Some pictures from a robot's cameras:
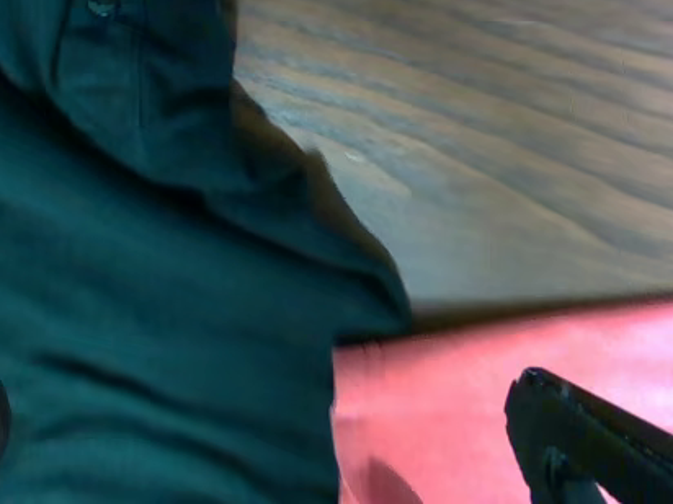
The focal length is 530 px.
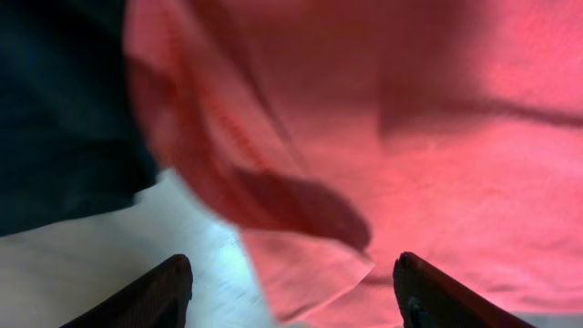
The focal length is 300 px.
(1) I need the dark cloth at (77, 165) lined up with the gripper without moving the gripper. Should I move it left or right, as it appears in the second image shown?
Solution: right
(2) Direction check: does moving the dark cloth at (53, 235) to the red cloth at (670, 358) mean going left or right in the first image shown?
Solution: right
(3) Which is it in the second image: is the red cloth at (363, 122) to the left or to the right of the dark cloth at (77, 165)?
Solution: right
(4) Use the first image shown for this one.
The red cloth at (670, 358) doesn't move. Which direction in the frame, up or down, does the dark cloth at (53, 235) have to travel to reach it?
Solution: down
